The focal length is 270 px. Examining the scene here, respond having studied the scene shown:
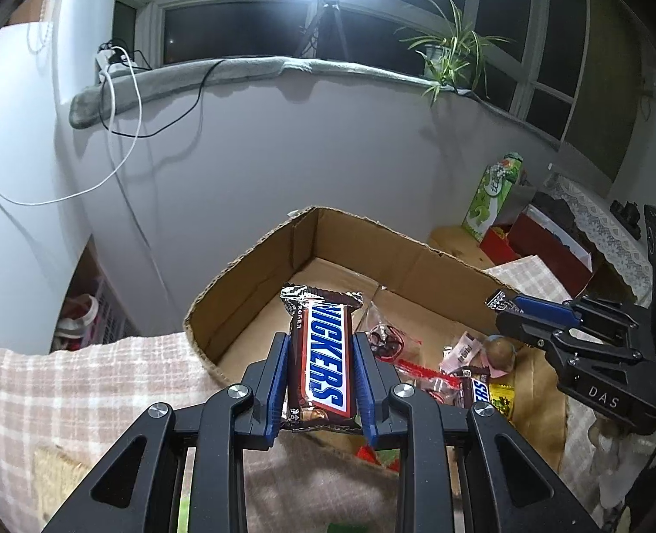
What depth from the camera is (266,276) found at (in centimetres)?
21.3

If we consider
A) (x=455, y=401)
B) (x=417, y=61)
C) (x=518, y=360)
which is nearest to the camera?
(x=455, y=401)

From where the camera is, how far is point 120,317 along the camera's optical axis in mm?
588

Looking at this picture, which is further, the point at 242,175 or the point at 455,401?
the point at 242,175

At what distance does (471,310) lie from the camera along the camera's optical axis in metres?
0.222

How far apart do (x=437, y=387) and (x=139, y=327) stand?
0.861 m

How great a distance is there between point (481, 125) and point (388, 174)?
1.092 ft

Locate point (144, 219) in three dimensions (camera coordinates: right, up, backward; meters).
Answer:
(-0.403, 0.105, -0.484)

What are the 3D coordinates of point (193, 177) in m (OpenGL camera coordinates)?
(-0.269, 0.181, -0.471)

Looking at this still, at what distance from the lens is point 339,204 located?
637 millimetres

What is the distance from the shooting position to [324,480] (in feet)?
0.434

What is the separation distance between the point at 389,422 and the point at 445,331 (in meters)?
0.185

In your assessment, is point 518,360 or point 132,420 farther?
point 518,360

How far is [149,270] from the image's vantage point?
0.571 m

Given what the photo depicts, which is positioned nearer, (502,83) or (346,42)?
(346,42)

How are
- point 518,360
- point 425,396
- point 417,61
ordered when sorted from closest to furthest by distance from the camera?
point 425,396
point 518,360
point 417,61

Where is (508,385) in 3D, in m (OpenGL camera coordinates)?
(0.165, -0.106, -0.184)

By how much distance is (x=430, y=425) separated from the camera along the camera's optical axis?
0.199 feet

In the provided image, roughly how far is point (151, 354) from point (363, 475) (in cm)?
18.2

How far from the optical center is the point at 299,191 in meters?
0.578

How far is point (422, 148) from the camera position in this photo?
59.7 centimetres

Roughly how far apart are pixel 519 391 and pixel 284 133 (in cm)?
54.3

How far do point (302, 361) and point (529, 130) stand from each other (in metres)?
1.020
